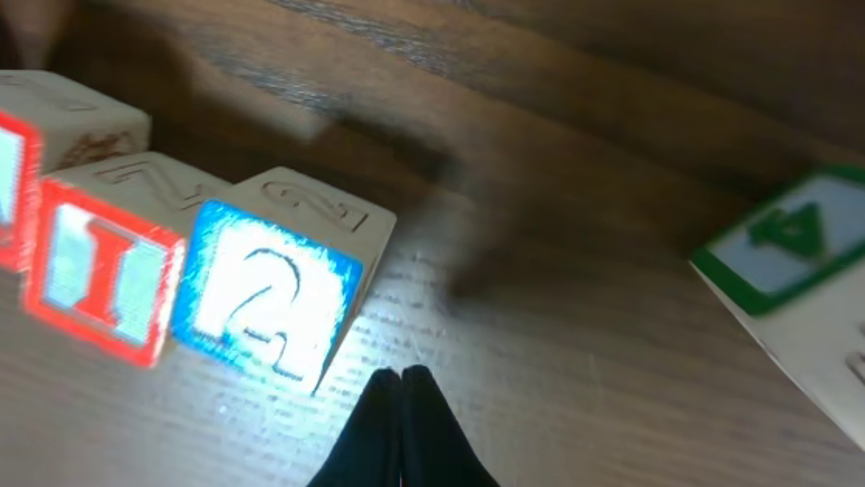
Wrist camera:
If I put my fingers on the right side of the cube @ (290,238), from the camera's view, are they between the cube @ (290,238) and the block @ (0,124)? no
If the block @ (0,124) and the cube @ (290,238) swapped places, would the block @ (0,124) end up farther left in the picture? no
